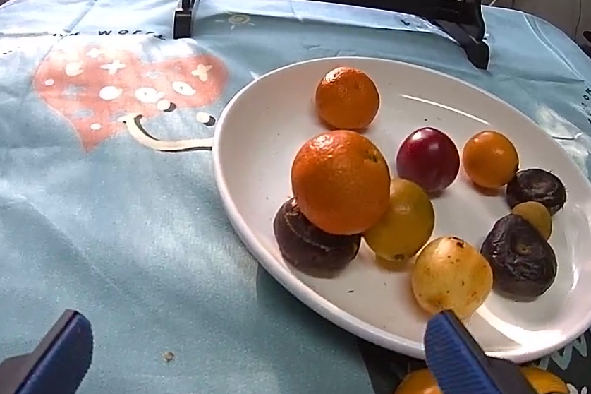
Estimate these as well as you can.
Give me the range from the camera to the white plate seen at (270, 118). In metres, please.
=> ~0.280 metres
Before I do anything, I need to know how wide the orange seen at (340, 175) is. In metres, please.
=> ~0.042 metres
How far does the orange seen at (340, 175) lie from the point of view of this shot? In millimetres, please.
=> ~173 millimetres
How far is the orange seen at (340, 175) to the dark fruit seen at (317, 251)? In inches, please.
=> ~1.6 inches
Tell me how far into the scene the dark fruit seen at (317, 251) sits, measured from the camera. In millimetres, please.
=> ~192 millimetres
